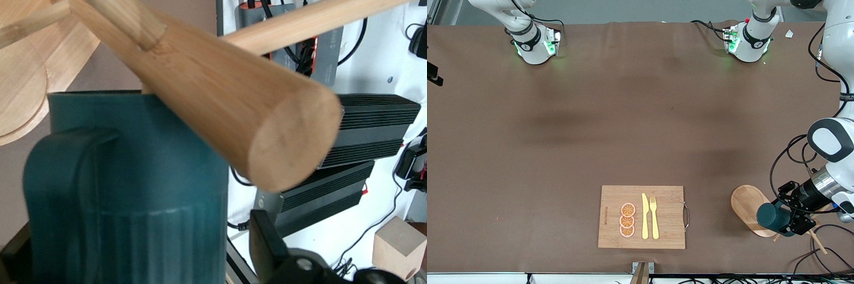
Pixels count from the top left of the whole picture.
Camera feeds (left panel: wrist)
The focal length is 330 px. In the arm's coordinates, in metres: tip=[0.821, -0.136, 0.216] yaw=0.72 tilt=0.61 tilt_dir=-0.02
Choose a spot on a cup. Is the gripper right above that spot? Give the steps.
Cup: pixel (129, 198)
Spot straight below the gripper: (67, 84)
Gap right in the image ~ -0.022 m (as if seen from straight overhead; perspective puts the point's pixel right of the landing spot)
Gap up in the image ~ 0.062 m (as if seen from straight overhead; perspective puts the point's pixel below the landing spot)
Image right, in the arm's axes = (cos(yaw), sin(yaw)) = (cos(0.72), sin(0.72)) = (0.752, 0.659)
Image up, in the arm's axes = (-sin(yaw), cos(yaw)) = (-0.659, 0.752)
Move = gap right * image right + gap up * image up = -0.022 * (0.752, 0.659) + 0.062 * (-0.659, 0.752) = (-0.057, 0.032) m
Target = tip + move = (0.821, -0.136) + (-0.057, 0.032) = (0.764, -0.104) m
Length of the move = sqrt((-0.057)**2 + 0.032**2) = 0.065 m
Lined up (within 0.02 m)? 0.065 >= 0.02, so no
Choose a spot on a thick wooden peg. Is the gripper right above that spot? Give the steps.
Thick wooden peg: pixel (238, 102)
Spot straight below the gripper: (67, 84)
Gap right in the image ~ -0.007 m (as if seen from straight overhead; perspective puts the point's pixel right of the landing spot)
Gap up in the image ~ 0.102 m (as if seen from straight overhead; perspective puts the point's pixel below the landing spot)
Image right, in the arm's axes = (cos(yaw), sin(yaw)) = (cos(0.72), sin(0.72)) = (0.752, 0.659)
Image up, in the arm's axes = (-sin(yaw), cos(yaw)) = (-0.659, 0.752)
Move = gap right * image right + gap up * image up = -0.007 * (0.752, 0.659) + 0.102 * (-0.659, 0.752) = (-0.072, 0.072) m
Target = tip + move = (0.821, -0.136) + (-0.072, 0.072) = (0.749, -0.064) m
Length of the move = sqrt((-0.072)**2 + 0.072**2) = 0.102 m
Lined up (within 0.02 m)? 0.102 >= 0.02, so no
